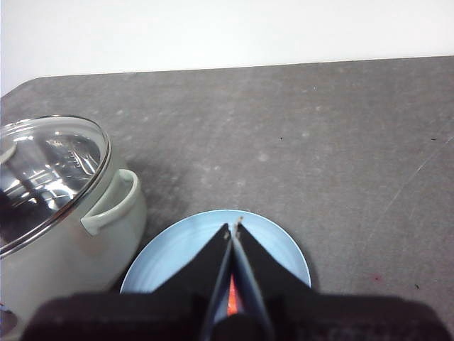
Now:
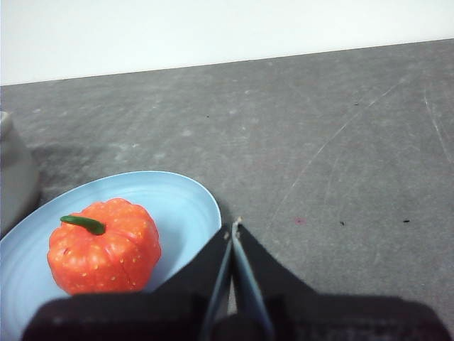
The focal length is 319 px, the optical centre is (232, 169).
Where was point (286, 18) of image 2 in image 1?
[362, 22]
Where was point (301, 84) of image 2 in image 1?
[375, 104]
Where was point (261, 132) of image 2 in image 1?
[336, 165]
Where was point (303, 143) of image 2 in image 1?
[379, 185]
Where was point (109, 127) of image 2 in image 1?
[190, 142]
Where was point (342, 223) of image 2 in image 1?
[417, 286]
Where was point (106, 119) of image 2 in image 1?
[185, 131]
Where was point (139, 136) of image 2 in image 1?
[218, 156]
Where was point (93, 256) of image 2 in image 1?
hidden
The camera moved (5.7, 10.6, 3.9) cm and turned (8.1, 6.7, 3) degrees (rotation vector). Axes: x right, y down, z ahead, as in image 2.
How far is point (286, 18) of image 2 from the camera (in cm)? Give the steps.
Same point in image 1: (362, 22)
Lens distortion: small
With the camera's turn undone = (362, 22) rotated by (-8.1, -6.7, -3) degrees = (309, 73)
Shift in y = 73 - 18 = 55 px
Pixels from centre = 73 - 169 = -96 px
Depth = (focal length × move down - pixels from centre × move ahead) / shift = (319 × 10.6 - (-96) × 3.9) / 55 = (3381.4 - (-374.4)) / 55 = 3755.8 / 55 = 68.3 cm
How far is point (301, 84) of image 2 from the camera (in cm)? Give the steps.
Same point in image 1: (375, 104)
Lens distortion: small
With the camera's turn undone = (375, 104) rotated by (-8.1, -6.7, -3) degrees = (328, 146)
Shift in y = 146 - 84 = 62 px
Pixels from centre = 146 - 169 = -23 px
Depth = (focal length × move down - pixels from centre × move ahead) / shift = (319 × 10.6 - (-23) × 3.9) / 62 = (3381.4 - (-89.7)) / 62 = 3471.1 / 62 = 56.0 cm
